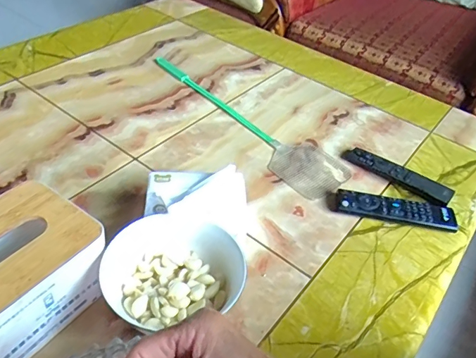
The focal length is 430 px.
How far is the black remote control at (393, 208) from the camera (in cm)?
59.3
